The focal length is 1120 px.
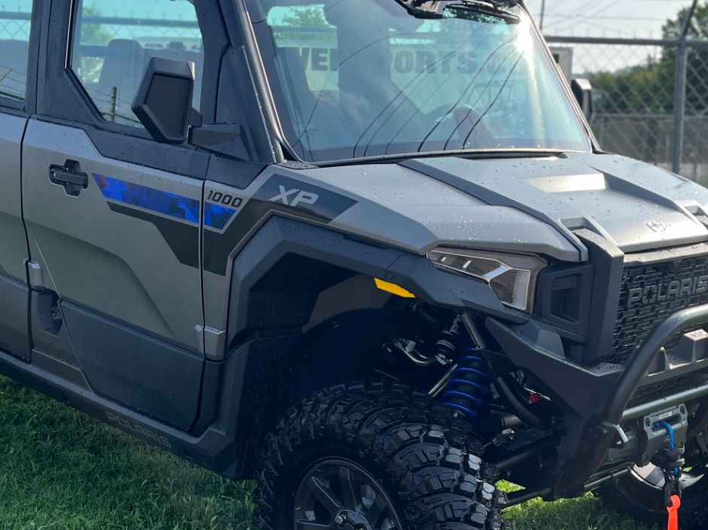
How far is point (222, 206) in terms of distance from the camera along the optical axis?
3507 mm

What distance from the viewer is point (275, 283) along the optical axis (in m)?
3.51

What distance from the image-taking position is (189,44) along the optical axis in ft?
12.3

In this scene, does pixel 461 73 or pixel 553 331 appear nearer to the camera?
pixel 553 331

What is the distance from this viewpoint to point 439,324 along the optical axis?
3492 millimetres

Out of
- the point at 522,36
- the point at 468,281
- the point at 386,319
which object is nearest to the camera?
the point at 468,281

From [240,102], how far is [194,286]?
61 cm

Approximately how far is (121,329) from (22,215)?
0.66 meters

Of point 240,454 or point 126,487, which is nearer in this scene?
point 240,454

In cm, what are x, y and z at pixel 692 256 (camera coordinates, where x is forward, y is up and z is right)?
(344, 2, 103)

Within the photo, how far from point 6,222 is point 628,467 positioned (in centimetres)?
254

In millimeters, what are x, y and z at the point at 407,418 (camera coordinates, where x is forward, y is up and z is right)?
(3244, -448, 157)

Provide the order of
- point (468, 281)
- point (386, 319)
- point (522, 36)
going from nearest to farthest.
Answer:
point (468, 281) < point (386, 319) < point (522, 36)

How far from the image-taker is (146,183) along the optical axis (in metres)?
3.74

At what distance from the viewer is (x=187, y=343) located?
12.3ft

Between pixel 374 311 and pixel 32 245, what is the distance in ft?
4.77

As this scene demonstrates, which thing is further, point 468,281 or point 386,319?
point 386,319

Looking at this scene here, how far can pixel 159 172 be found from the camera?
371 cm

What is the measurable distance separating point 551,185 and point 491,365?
2.00ft

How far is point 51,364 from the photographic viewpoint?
14.5 feet

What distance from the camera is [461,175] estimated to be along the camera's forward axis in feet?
11.4

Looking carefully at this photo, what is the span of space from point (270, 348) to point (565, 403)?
1.01 metres

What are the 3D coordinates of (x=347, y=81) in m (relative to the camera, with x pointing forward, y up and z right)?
(3.74, 0.60, -0.02)
